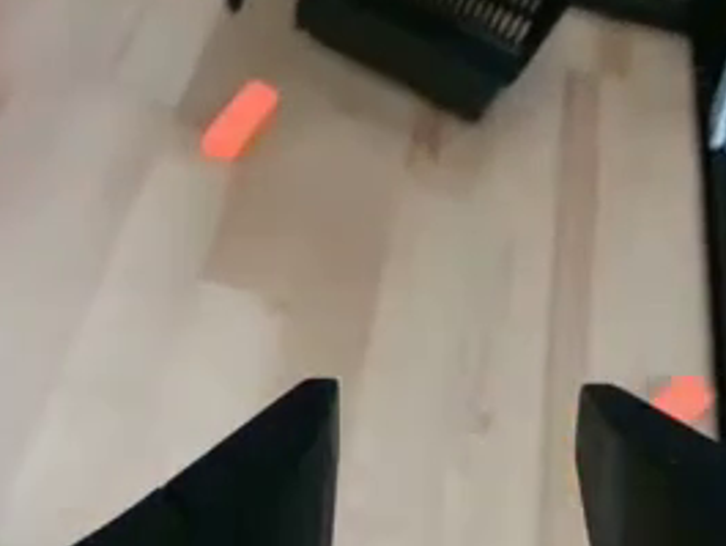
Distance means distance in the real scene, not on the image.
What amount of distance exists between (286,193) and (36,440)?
19.1cm

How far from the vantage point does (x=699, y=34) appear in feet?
2.110

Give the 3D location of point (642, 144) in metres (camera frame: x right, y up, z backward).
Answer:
(0.184, 0.085, -0.582)

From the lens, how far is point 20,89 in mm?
519

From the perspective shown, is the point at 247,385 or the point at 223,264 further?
the point at 223,264

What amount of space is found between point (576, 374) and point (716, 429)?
0.081 m

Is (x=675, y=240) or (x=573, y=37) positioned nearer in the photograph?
(x=675, y=240)

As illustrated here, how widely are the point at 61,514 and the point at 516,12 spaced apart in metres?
0.422

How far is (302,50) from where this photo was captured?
0.578 metres

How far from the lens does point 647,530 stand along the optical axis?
0.275 ft

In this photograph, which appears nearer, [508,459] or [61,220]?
[508,459]

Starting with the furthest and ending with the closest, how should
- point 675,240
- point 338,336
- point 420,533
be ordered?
point 675,240, point 338,336, point 420,533

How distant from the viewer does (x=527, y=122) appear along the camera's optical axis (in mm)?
575

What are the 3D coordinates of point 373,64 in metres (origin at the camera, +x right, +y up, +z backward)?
(0.007, 0.133, -0.566)

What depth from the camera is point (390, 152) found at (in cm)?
54.0

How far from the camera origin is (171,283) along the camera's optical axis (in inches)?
18.16

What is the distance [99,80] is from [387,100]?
6.95 inches

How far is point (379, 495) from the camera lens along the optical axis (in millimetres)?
417

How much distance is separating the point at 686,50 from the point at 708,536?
0.640 metres

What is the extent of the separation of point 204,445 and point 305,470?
1.144 feet

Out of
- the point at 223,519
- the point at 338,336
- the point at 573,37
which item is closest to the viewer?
the point at 223,519

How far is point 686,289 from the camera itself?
0.520m

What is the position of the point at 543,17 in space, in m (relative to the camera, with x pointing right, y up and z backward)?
(0.117, 0.166, -0.573)
